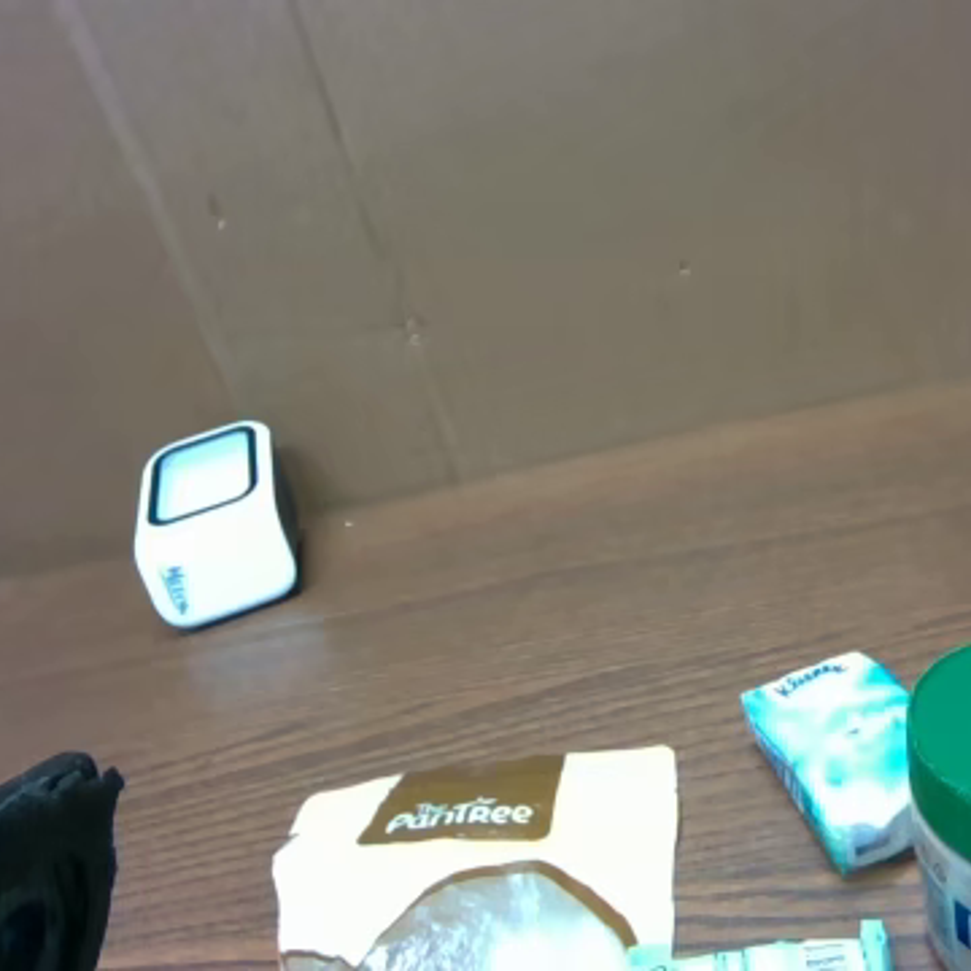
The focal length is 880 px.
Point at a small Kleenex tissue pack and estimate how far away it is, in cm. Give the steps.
Pixel: (826, 716)
Edges: (810, 666), (888, 855)
Span in pixels = sqrt((888 - 810)**2 + (855 - 666)**2) = 204 px
True span ~ 7.5 cm
Depth = focal length * true span / span in pixels = 880 * 7.5 / 204 = 32.4 cm
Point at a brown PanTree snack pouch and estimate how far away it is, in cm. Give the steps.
Pixel: (484, 867)
Edges: (276, 884), (672, 855)
Span in pixels = sqrt((672 - 276)**2 + (884 - 855)**2) = 397 px
True span ~ 14.1 cm
Depth = focal length * true span / span in pixels = 880 * 14.1 / 397 = 31.3 cm
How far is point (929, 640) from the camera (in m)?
0.37
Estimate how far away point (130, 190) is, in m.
0.58
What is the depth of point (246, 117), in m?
0.55
